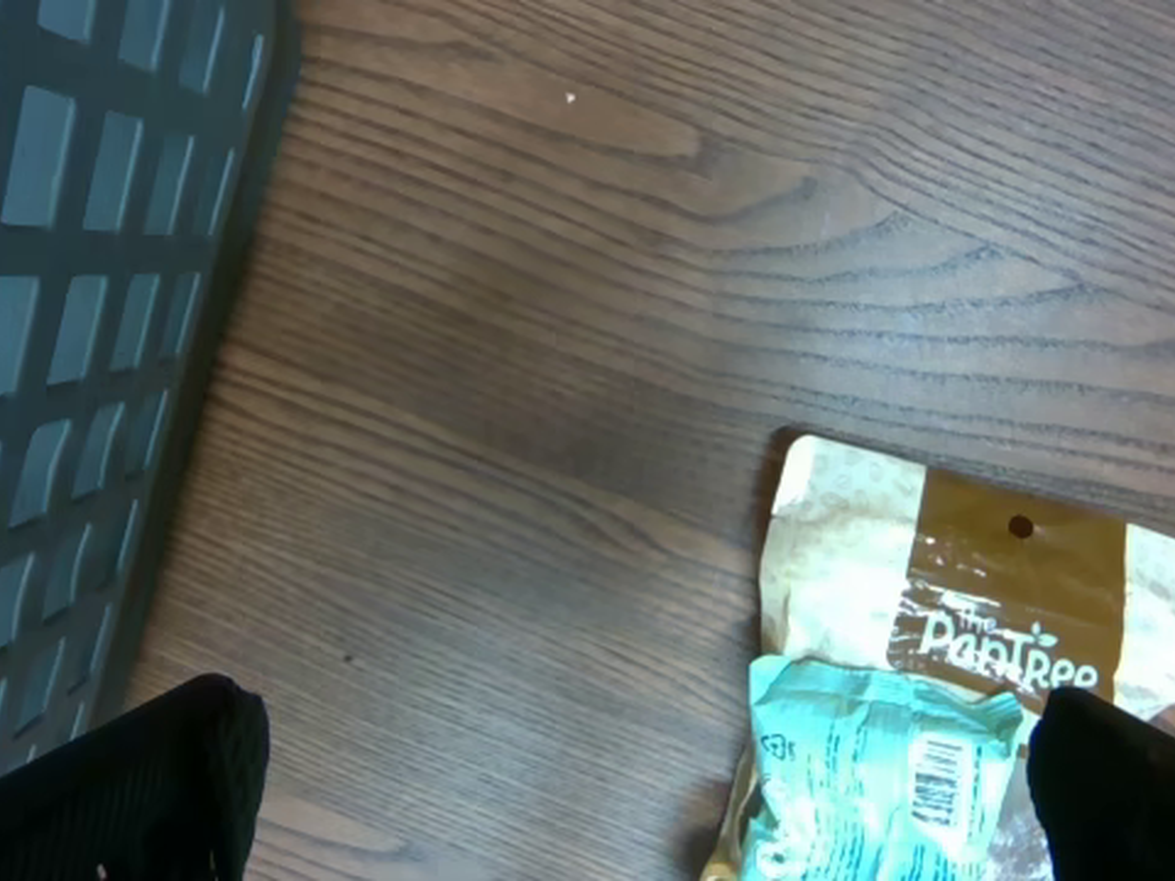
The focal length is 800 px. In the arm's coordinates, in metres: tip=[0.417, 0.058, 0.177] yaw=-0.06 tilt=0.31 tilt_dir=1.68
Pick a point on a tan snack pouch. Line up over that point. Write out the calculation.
Tan snack pouch: at (953, 578)
Going straight down, the gripper lands at: (663, 459)
Offset right in the picture ≈ 0.090 m
Offset up in the picture ≈ -0.030 m
Picture right, in the arm's axes = (cos(yaw), sin(yaw)) = (cos(-0.06), sin(-0.06)) = (0.998, -0.060)
Picture up, in the arm's axes = (-sin(yaw), cos(yaw)) = (0.060, 0.998)
Move = offset right * picture right + offset up * picture up = 0.090 * (0.998, -0.060) + (-0.030) * (0.060, 0.998) = (0.088, -0.035) m
New position = tip + move = (0.417, 0.058) + (0.088, -0.035) = (0.505, 0.023) m
Length of the move = sqrt(0.088^2 + (-0.035)^2) = 0.095 m
Already lined up (within 0.02 m)? 0.095 >= 0.02, so no
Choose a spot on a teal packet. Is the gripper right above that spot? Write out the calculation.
Teal packet: at (887, 757)
Going straight down, the gripper lands at: (663, 459)
Offset right in the picture ≈ 0.069 m
Offset up in the picture ≈ -0.081 m
Picture right, in the arm's axes = (cos(yaw), sin(yaw)) = (cos(-0.06), sin(-0.06)) = (0.998, -0.060)
Picture up, in the arm's axes = (-sin(yaw), cos(yaw)) = (0.060, 0.998)
Move = offset right * picture right + offset up * picture up = 0.069 * (0.998, -0.060) + (-0.081) * (0.060, 0.998) = (0.064, -0.085) m
New position = tip + move = (0.417, 0.058) + (0.064, -0.085) = (0.481, -0.027) m
Length of the move = sqrt(0.064^2 + (-0.085)^2) = 0.106 m
Lined up (within 0.02 m)? 0.106 >= 0.02, so no
